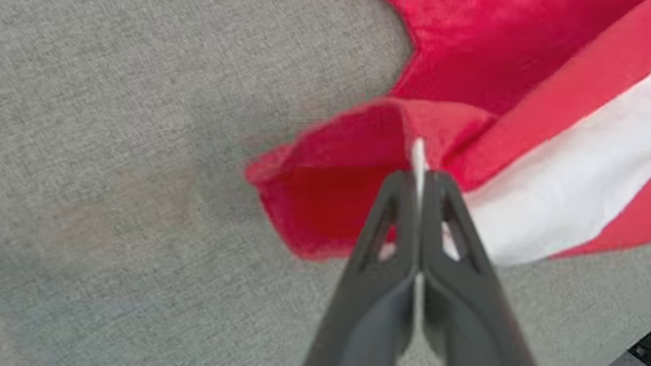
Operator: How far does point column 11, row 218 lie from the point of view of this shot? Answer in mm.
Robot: 223 millimeters
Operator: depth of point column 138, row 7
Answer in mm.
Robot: 230 millimeters
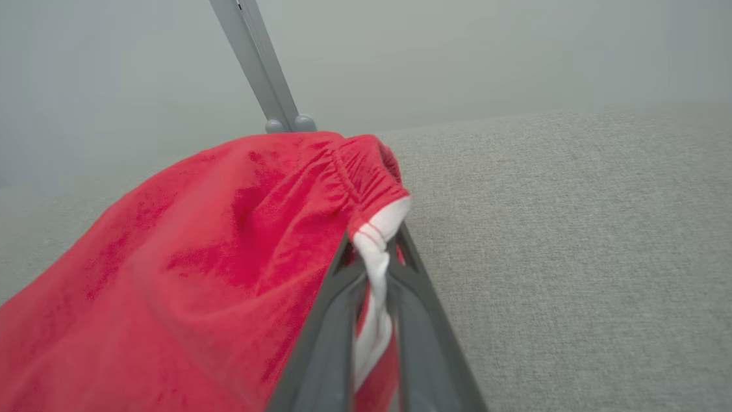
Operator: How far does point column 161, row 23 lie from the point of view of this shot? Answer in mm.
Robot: 539 millimeters
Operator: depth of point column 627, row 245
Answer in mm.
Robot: 193 millimeters
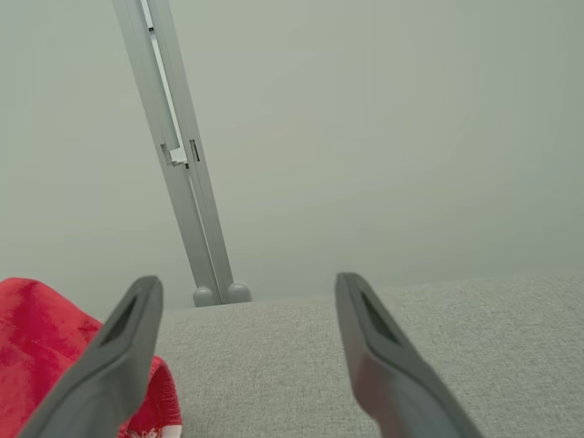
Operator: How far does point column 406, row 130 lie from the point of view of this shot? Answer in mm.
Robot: 665 millimeters
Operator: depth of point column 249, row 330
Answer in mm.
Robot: 401 millimeters
